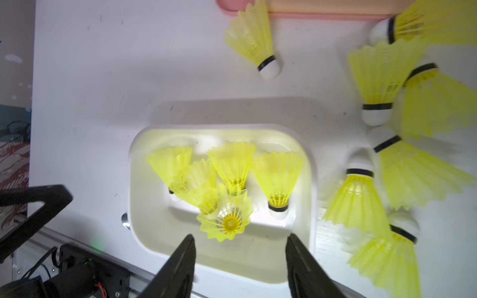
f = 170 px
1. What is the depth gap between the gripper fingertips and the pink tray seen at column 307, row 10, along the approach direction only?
19.7 cm
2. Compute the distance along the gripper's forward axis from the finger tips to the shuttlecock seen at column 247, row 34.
18.1 cm
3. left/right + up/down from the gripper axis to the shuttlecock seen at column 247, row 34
right 1.0 cm; up 11.3 cm
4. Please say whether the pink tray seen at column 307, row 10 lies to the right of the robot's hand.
yes
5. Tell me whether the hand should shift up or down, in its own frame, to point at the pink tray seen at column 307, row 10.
up
